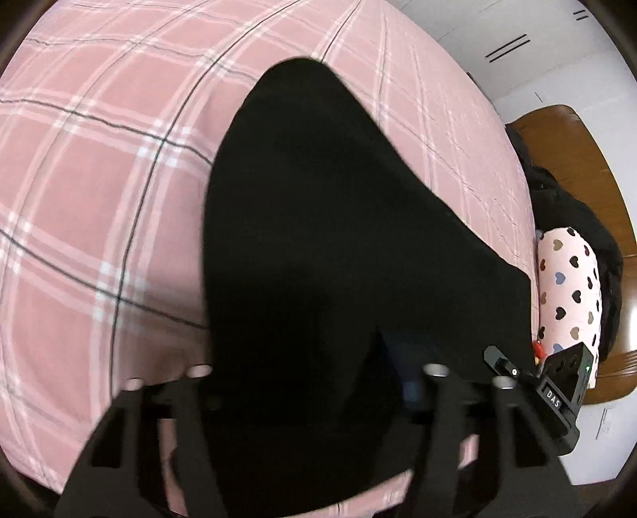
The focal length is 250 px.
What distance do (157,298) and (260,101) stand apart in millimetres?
158

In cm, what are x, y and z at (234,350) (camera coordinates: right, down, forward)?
(-4.3, 4.6, 11.8)

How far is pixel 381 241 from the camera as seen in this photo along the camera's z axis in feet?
0.59

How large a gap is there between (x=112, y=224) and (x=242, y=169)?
8.8cm

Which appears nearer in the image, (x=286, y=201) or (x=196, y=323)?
(x=196, y=323)

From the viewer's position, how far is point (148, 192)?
105mm

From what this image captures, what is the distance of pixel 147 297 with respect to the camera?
0.10 metres

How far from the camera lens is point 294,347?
13.2 centimetres

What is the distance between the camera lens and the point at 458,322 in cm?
20.4

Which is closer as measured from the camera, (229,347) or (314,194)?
(229,347)

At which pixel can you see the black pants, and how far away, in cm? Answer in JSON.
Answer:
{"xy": [319, 239], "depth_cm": 15.8}

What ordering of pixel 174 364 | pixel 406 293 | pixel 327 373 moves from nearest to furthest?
pixel 174 364, pixel 327 373, pixel 406 293

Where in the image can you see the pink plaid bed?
(100, 159)

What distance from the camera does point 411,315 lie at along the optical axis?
17.7 cm

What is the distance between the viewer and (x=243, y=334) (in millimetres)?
123

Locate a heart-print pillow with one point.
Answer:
(569, 286)

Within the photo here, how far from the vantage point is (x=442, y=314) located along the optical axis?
196mm

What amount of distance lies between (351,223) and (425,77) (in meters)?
0.46

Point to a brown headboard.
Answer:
(577, 159)

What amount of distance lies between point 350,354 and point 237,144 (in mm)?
156

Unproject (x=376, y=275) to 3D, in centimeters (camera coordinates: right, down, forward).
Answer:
(4.3, 0.9, 17.1)
